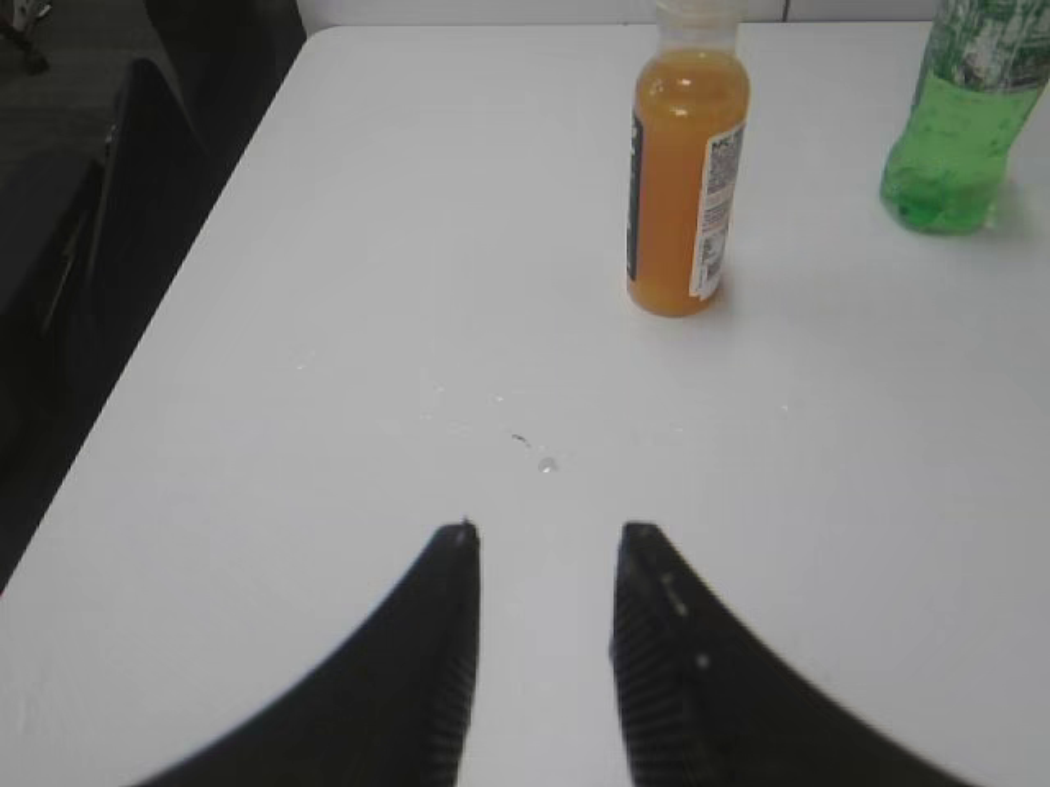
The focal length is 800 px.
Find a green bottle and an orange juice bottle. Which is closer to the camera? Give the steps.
Green bottle: at (986, 64), depth ≈ 38.9 cm
Orange juice bottle: at (694, 89), depth ≈ 34.2 cm
Comparison: 34.2 < 38.9
Answer: orange juice bottle
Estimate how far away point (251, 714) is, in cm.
33.5
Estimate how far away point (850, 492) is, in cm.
37.6
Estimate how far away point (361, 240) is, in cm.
51.2
